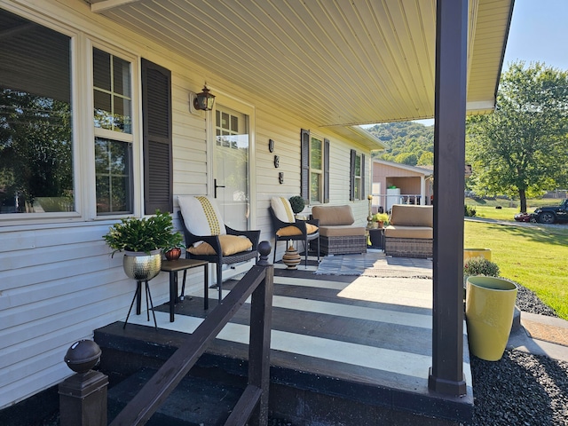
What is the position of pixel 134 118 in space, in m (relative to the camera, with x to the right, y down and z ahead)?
(-1.23, -0.78, 2.91)

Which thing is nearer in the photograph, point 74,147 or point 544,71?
point 74,147

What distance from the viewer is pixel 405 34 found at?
3.02 metres

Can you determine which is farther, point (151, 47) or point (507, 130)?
point (507, 130)

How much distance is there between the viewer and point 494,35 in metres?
3.22

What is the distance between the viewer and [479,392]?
7.35 feet

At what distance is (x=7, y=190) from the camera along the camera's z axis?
2074 millimetres

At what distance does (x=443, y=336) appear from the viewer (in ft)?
5.47

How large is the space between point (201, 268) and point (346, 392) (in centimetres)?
236

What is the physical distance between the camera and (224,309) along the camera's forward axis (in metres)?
1.54

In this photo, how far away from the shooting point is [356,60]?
3.63 m

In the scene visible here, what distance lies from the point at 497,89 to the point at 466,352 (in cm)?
393

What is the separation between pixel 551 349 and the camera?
280cm

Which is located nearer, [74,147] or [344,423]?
[344,423]

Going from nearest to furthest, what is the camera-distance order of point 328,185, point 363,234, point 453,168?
point 453,168 < point 363,234 < point 328,185

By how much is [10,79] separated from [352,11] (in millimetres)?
2298

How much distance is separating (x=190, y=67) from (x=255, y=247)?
6.34 ft

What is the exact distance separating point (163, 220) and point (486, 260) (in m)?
3.15

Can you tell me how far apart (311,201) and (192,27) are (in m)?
4.51

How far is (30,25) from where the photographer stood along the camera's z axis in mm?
2178

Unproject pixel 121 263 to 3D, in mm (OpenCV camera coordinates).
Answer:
(-1283, 395, 2791)

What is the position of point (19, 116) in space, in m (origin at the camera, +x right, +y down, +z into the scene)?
(-1.58, -0.58, 2.12)

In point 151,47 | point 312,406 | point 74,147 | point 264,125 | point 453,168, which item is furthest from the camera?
point 264,125
